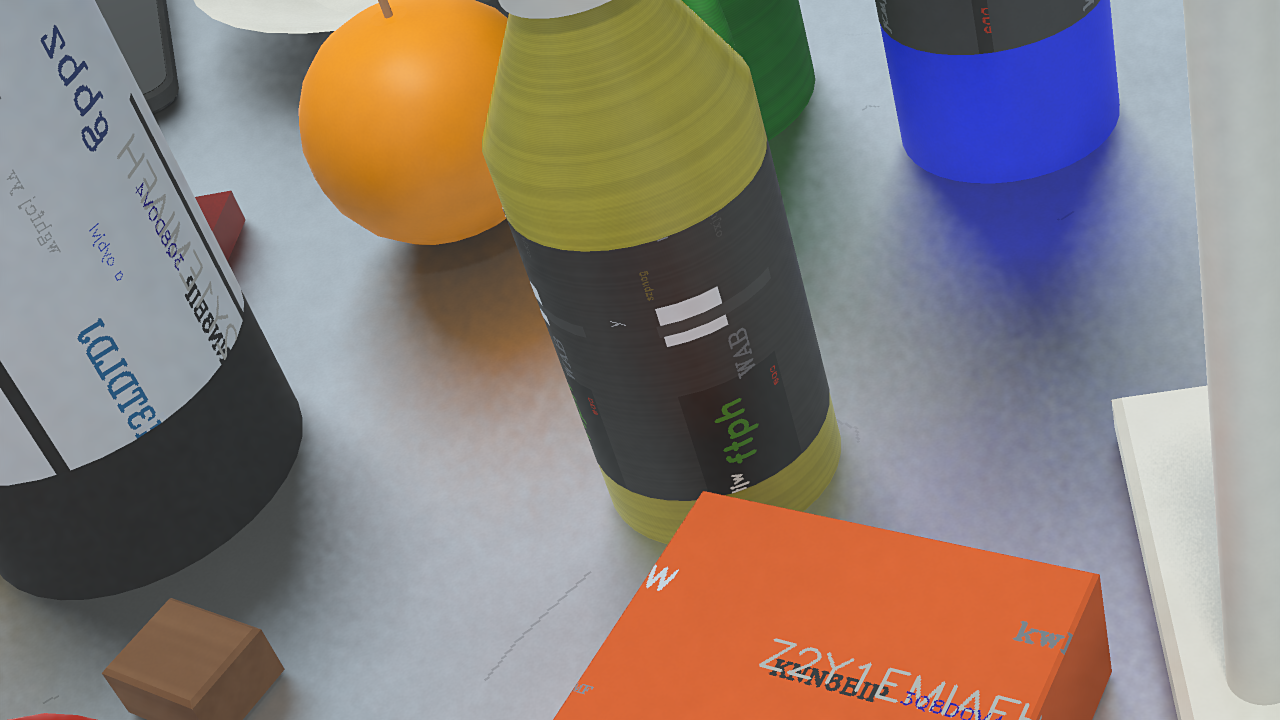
I'm wondering how far the spot at pixel [945, 466] is from the spot at pixel [131, 460]. Give it in mm.

188

Looking at this photo, what's the depth of the spot at pixel [495, 40]? Give it in mm.

468

I'd like the distance from the camera to the block @ [193, 666]. Give it in mm.

369

distance from camera to the spot at pixel [639, 156]? Give it in mm.

318

I'd like the distance from the camera to the spot at pixel [945, 466]. Give it in mm.

380

